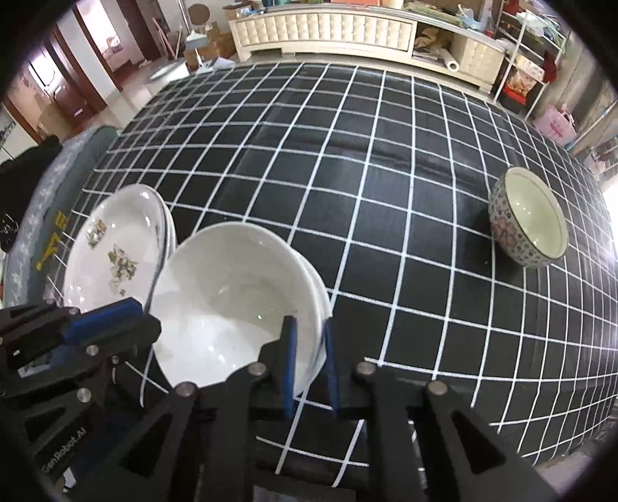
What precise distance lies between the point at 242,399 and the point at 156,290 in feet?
0.339

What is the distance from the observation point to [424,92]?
280 mm

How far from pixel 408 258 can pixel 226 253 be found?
0.149 meters

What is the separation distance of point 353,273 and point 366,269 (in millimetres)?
11

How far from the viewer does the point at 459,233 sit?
0.199m

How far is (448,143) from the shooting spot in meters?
0.238

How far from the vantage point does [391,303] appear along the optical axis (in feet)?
0.605

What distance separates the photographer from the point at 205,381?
5.03 inches

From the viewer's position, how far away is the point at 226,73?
347 millimetres

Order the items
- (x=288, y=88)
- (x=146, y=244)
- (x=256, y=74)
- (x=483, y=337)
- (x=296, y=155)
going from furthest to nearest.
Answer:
(x=256, y=74), (x=288, y=88), (x=296, y=155), (x=146, y=244), (x=483, y=337)

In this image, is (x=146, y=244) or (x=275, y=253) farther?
(x=146, y=244)

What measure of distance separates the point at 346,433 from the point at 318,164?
0.840 ft

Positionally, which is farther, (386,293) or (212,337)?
(386,293)

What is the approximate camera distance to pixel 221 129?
274 millimetres

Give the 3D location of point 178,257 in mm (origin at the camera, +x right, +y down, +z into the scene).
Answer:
(-82, -3, 131)

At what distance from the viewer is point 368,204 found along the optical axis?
215mm

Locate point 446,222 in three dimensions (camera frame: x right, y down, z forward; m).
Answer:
(0.135, -0.040, 0.204)
